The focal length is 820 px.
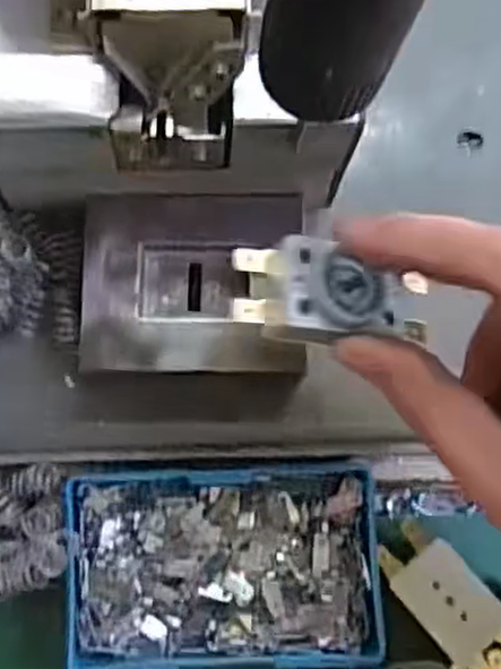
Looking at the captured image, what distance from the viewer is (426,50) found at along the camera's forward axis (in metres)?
0.348

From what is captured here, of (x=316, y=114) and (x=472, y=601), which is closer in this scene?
(x=316, y=114)

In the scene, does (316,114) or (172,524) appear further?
(172,524)

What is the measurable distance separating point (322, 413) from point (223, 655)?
0.096 m

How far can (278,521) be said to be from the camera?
321 millimetres

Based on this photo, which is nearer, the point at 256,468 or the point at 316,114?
the point at 316,114

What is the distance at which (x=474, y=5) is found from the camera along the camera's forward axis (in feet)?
1.156

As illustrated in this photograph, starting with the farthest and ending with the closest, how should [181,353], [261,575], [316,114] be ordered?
[261,575]
[181,353]
[316,114]

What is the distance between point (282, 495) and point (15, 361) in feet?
0.376

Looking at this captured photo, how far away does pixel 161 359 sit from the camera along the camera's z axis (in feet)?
0.939

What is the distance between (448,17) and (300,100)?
174mm

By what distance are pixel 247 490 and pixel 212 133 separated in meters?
0.142

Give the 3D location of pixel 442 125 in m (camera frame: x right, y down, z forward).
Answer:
(0.079, -0.087, 0.339)

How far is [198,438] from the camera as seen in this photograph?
0.316 m

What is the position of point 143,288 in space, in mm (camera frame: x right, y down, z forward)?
(-39, -17, 295)

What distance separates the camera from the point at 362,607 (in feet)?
1.014

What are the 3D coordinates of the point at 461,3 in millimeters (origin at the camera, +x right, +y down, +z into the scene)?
(92, -143, 352)

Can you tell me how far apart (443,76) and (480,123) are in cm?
2.6

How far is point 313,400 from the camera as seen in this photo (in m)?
0.311

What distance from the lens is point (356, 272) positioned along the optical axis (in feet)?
0.763

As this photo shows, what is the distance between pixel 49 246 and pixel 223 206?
0.228 feet

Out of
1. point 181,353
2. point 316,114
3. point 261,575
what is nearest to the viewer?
point 316,114

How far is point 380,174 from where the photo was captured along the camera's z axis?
0.328 metres
